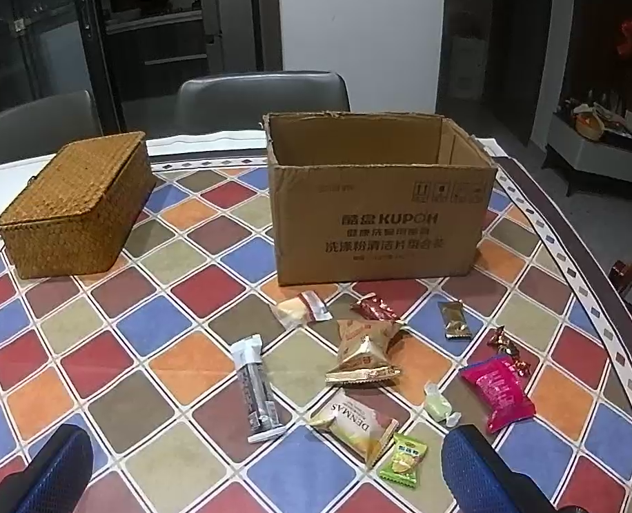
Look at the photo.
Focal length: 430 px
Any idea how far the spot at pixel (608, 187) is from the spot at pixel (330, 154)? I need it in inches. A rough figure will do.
104 in

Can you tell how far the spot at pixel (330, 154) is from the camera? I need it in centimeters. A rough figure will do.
53 cm

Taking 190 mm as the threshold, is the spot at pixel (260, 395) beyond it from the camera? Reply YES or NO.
YES

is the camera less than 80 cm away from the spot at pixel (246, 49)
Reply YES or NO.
NO

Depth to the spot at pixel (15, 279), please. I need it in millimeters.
483 mm

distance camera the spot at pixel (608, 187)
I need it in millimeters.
2295 mm

